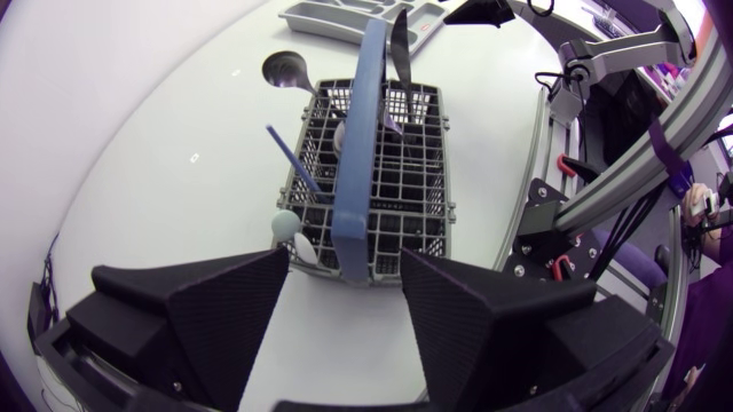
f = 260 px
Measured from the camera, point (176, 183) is 38.7 cm away.
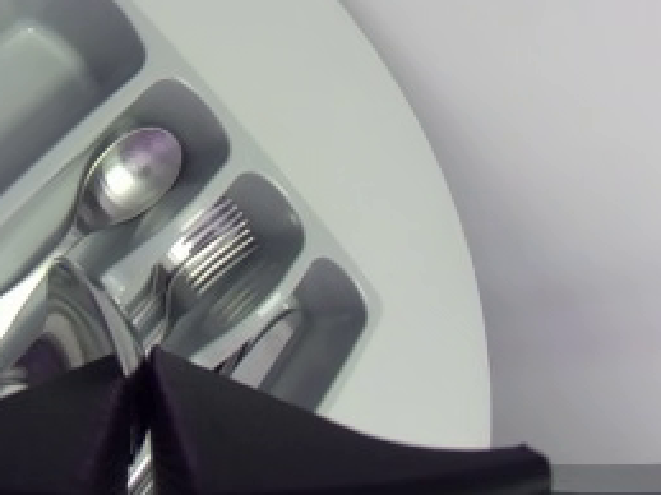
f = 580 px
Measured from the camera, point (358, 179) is 45.7 cm away.
